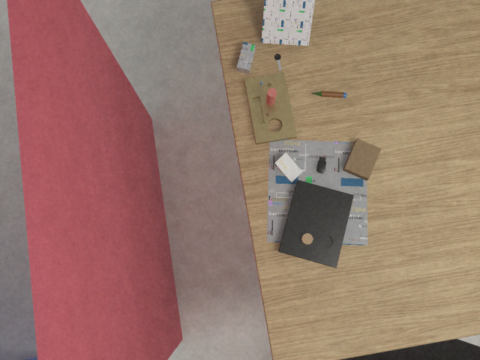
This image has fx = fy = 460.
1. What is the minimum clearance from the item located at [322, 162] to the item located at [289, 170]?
4 cm
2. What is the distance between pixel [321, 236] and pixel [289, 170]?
19 cm
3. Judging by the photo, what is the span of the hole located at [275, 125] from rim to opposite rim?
4 cm
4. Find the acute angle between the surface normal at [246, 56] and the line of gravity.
0 deg
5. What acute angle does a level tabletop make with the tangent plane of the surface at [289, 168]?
23 deg
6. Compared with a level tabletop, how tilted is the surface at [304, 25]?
46 deg
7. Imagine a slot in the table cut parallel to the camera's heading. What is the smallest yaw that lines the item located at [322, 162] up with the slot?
10 deg
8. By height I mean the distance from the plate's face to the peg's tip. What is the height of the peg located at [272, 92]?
6 cm
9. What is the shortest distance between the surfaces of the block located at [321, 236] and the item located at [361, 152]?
5 cm
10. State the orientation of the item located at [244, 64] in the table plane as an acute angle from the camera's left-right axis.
76 deg
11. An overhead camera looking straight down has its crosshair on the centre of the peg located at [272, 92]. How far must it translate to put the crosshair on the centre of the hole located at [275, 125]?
7 cm
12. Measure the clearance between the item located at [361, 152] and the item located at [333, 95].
12 cm
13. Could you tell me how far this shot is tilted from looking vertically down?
10 deg
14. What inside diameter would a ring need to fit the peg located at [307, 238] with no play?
3 cm
